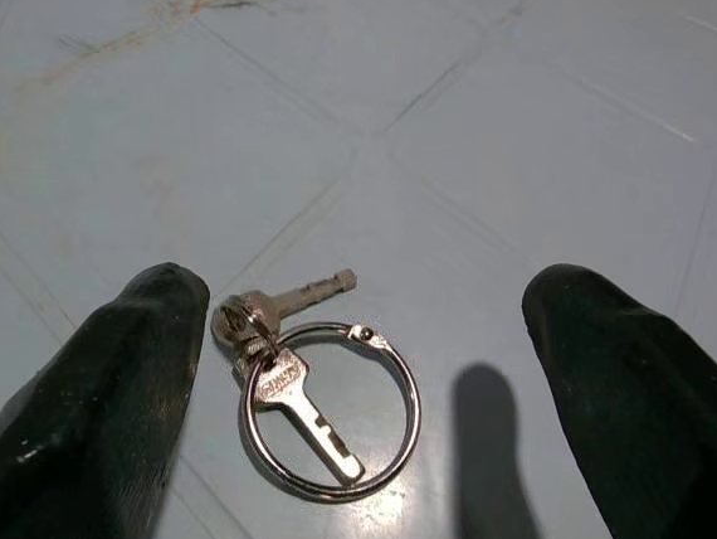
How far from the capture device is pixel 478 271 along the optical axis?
0.145 metres

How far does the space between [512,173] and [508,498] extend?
3.99 inches

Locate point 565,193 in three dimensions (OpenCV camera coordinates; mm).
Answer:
(66, -25, 168)

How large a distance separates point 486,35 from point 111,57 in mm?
152

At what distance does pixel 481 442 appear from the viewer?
0.383 ft

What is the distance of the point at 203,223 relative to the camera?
0.460 feet

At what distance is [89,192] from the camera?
0.141 meters

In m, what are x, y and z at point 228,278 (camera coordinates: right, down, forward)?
(-0.034, 0.002, 0.131)

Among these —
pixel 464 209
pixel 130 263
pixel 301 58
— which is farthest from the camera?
pixel 301 58

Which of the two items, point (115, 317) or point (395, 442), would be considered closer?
point (115, 317)

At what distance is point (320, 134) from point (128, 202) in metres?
0.064

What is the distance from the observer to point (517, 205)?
0.162m

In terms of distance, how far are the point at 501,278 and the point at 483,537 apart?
0.066 meters

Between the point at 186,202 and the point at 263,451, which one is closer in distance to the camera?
the point at 263,451

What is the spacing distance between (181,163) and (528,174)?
11.0cm

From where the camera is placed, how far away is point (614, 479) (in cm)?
7.6

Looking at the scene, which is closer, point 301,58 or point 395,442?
point 395,442

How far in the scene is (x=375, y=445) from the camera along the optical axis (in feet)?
0.376

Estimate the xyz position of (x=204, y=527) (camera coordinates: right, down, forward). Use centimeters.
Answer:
(-3.0, 5.0, 10.0)

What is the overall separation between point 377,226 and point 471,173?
0.132 feet

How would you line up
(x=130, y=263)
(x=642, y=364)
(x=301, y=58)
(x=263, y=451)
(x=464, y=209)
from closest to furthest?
(x=642, y=364)
(x=263, y=451)
(x=130, y=263)
(x=464, y=209)
(x=301, y=58)

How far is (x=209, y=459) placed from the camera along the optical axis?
0.107 m

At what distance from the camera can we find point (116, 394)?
0.062 m
